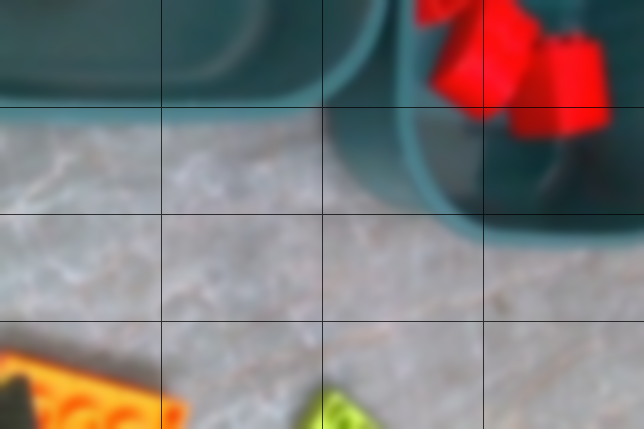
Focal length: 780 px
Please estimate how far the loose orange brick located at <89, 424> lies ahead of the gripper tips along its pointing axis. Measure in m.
0.111
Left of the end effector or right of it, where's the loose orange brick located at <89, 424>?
left
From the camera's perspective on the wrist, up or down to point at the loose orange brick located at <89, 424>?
down
